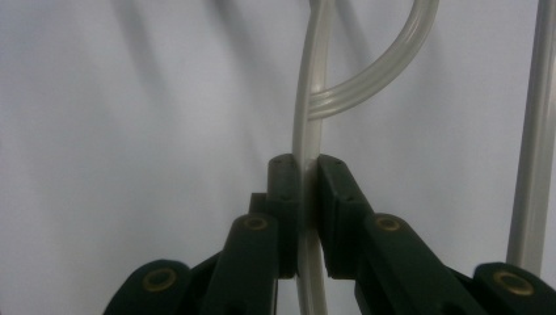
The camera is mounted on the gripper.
[request] Which is farther away in this picture, the surface at 226,171 or the surface at 314,265? Use a full sentence.
[reply] Measured from the camera, the farther of the surface at 226,171 and the surface at 314,265 is the surface at 226,171.
[request] the camera and the surface at 505,189 less than 9 cm apart? True or false?
[reply] False
[request] distance from camera to the surface at 177,50? Use a full sentence.
[reply] The surface at 177,50 has a depth from the camera of 16.0 cm.
